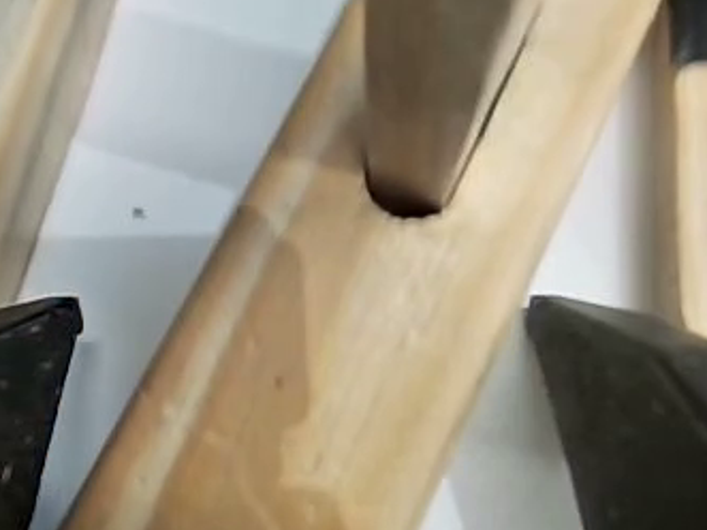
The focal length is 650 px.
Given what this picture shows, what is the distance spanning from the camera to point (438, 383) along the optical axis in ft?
0.27

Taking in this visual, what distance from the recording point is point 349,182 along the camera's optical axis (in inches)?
3.50

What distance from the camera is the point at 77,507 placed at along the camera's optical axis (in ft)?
0.27

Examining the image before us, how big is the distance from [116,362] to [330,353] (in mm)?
49

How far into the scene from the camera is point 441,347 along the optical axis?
84 mm

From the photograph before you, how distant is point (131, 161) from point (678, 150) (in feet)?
0.31

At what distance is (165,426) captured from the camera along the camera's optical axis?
8.4cm

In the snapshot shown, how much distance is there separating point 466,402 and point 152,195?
71 mm

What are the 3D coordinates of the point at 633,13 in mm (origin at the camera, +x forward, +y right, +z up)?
(97, 40, 36)

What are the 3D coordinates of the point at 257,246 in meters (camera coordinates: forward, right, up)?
(0.088, -0.013, 0.002)

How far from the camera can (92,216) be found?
0.395ft

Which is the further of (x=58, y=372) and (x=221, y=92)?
(x=221, y=92)

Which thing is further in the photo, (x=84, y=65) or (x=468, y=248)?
(x=84, y=65)

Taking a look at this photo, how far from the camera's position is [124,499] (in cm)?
8.2

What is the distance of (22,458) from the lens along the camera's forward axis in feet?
0.27

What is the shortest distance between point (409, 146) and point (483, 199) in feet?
0.07

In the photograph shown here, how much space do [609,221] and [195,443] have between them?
0.251 ft

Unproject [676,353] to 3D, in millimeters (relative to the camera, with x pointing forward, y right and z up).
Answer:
(70, 34, -9)

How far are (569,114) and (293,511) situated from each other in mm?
64

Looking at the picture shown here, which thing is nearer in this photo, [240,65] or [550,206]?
[550,206]

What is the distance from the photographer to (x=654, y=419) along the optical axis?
6.8 centimetres
